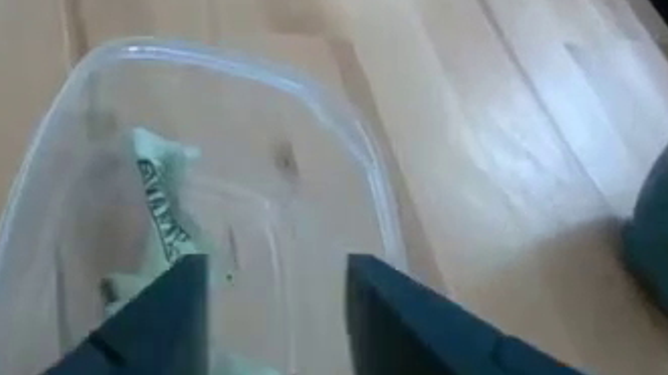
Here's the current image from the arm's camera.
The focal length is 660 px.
> What is the distance between the camera and the surface at (71,21) in centimeters?
About 23.7 centimeters.
> For the surface at (176,222) and the surface at (451,216), whose distance to the camera is larger?
The surface at (451,216).
> I want to know how far the surface at (172,321) is from the camera. Give it in centimeters.
About 7.8 centimeters.
> Estimate the distance from the camera to the surface at (299,293). Give it in centimeters.
About 21.3 centimeters.
> For this image, determine the depth of the surface at (93,11). Give it in centimeters.
About 24.5 centimeters.
